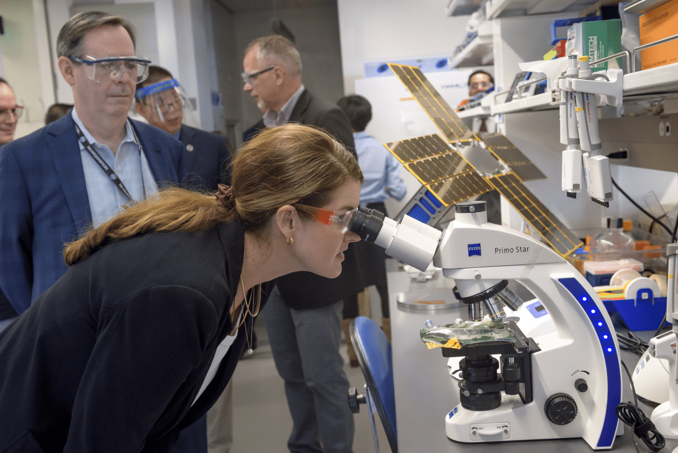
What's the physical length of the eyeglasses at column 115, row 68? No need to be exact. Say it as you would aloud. Eighteen centimetres
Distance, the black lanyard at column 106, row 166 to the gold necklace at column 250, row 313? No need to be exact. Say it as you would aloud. Fifty-seven centimetres
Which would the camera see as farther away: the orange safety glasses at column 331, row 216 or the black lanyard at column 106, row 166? The black lanyard
